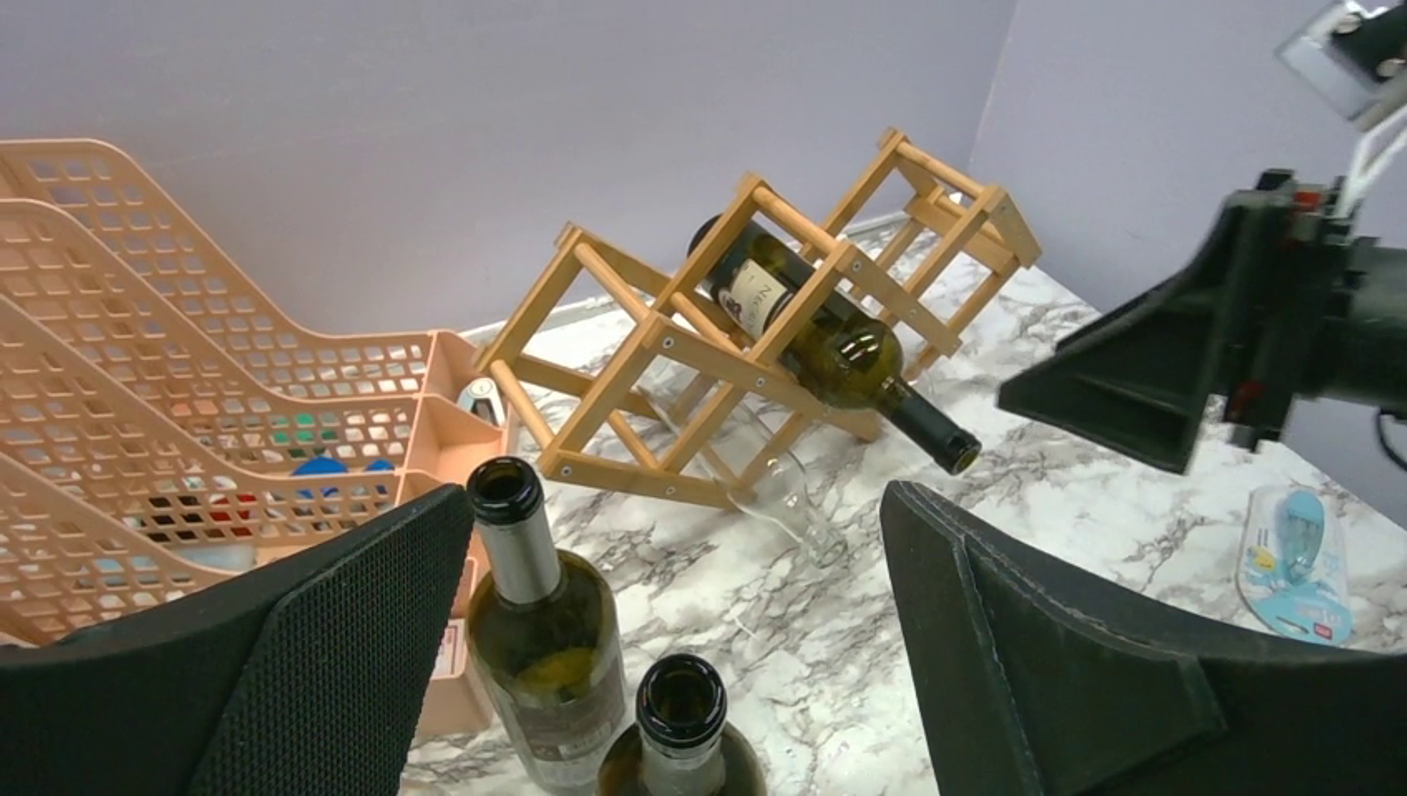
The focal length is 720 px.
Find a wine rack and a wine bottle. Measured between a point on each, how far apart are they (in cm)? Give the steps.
Wine rack: pixel (686, 332), depth ≈ 43.3 cm
Wine bottle: pixel (681, 755), depth ≈ 22.1 cm
Gap across the image ≈ 15.2 cm
Depth gap = 43.3 - 22.1 = 21.2 cm
Distance = √(gap across the image² + depth gap²) = √(15.2² + 21.2²) = 26.1 cm
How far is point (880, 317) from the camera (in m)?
0.57
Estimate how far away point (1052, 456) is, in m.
0.68
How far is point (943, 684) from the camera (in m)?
0.11
